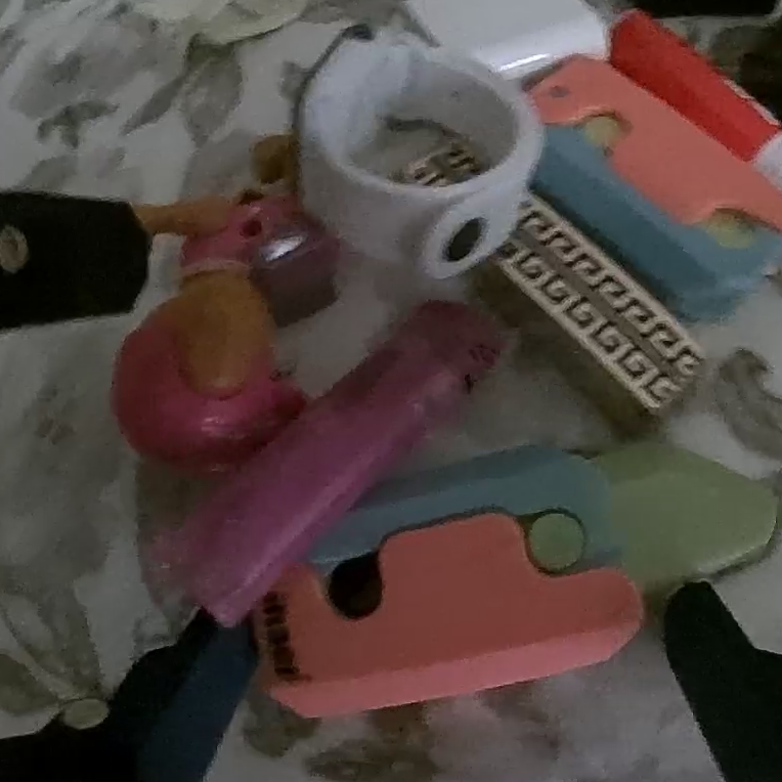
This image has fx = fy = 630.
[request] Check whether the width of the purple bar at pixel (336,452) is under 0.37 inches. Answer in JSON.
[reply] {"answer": false}
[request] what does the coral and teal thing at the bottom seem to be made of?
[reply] plastic
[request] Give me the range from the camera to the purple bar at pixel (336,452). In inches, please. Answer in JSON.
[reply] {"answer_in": 4.4}
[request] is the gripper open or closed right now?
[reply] open
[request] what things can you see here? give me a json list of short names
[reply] ["white ring-shaped object", "pink and orange figure", "translucent pink-purple stick", "coral and teal toy knife with green blade", "second coral and teal object", "bar with greek key pattern", "red object with white end", "white glossy object", "floral cloth", "black gripper fingers"]
